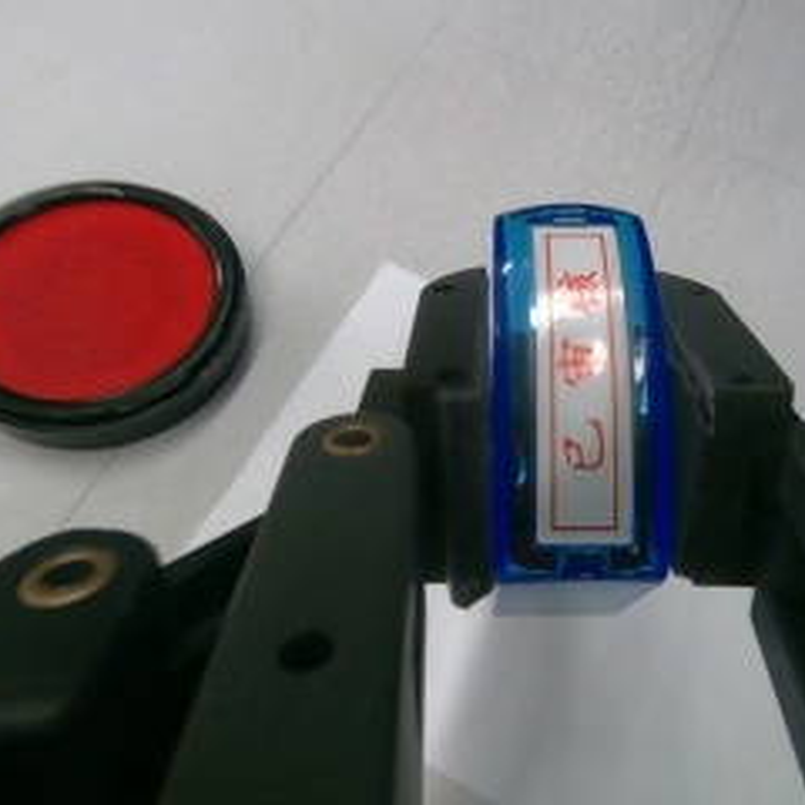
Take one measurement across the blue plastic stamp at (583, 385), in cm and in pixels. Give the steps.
True span ≈ 5.3 cm
Edges: (583, 206), (583, 578)
Span in pixels = 578 - 206 = 372 px
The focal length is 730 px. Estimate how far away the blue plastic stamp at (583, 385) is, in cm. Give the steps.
Distance from the camera = focal length × true span / span in pixels = 730 × 5.3 / 372 = 10.4 cm
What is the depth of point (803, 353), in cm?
20.9
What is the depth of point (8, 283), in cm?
16.7
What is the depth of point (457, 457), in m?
0.088
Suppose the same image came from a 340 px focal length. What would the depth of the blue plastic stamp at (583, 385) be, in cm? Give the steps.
Distance from the camera = focal length × true span / span in pixels = 340 × 5.3 / 372 = 4.8 cm
